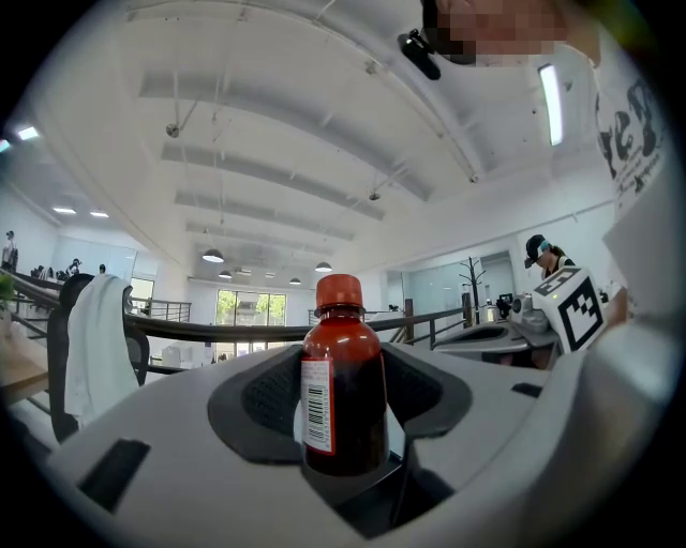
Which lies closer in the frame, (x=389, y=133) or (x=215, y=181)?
(x=389, y=133)

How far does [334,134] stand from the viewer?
2107 mm

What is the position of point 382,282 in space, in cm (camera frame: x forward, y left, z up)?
(521.3, -131.7, -38.8)

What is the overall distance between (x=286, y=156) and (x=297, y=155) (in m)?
0.208

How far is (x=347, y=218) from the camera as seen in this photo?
15.424 ft

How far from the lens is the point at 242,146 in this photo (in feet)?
7.003

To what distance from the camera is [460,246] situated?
3000 millimetres

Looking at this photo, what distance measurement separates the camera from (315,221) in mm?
4768

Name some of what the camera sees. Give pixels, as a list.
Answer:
- bottle [343, 385]

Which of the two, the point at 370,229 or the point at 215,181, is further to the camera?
the point at 370,229

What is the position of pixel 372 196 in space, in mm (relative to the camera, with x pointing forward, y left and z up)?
(2589, -518, 1261)

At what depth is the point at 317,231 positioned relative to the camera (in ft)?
16.227

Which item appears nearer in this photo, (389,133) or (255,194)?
(389,133)

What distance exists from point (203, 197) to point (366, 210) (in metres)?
4.240

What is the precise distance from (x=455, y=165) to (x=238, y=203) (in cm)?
507.9

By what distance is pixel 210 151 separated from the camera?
2.041m

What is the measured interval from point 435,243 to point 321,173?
2980 mm

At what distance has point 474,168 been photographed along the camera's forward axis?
2.244 metres
